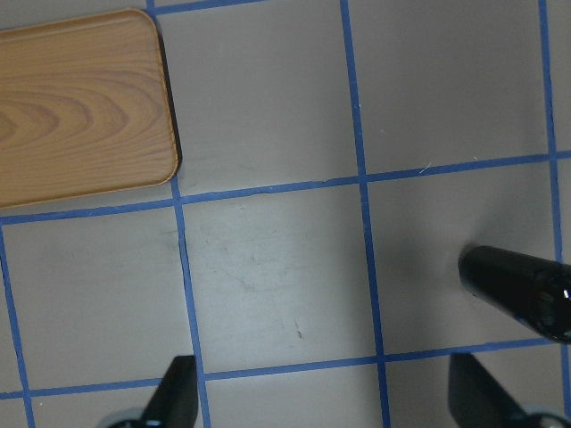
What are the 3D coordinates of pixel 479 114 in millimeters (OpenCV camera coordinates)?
(240, -125, 520)

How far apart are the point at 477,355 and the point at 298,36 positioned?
47.4cm

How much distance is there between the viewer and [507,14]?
51.0cm

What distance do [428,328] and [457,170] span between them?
0.209 meters

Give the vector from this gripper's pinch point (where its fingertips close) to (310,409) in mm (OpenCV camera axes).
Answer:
(16, 205, 393)

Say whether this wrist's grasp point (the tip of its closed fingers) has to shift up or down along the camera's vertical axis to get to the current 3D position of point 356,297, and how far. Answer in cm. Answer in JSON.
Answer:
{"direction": "down", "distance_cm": 5.2}

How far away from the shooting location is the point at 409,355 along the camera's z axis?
1.788ft

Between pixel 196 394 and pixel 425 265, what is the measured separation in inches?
17.33

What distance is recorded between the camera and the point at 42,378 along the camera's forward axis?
0.559 m

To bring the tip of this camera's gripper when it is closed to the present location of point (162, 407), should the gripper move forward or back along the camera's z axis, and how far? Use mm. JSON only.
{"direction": "back", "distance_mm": 48}

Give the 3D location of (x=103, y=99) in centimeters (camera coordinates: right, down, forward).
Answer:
(-23.8, -14.5, 52.6)

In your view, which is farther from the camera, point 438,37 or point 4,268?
point 4,268

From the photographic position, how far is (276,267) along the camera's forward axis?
0.540 m

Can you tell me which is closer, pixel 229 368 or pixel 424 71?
pixel 424 71

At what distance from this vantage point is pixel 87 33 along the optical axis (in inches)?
20.47

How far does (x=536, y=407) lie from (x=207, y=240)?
0.491 m

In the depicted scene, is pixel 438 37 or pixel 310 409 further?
pixel 310 409

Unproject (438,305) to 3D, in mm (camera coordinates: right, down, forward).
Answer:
(195, 121, 539)

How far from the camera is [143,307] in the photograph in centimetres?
54.7

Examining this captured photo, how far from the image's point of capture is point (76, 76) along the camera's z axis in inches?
20.66

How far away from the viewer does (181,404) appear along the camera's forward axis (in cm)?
12.6

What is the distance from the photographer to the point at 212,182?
0.533 m

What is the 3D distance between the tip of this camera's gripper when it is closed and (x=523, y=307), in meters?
0.298

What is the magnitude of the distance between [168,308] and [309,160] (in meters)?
0.269
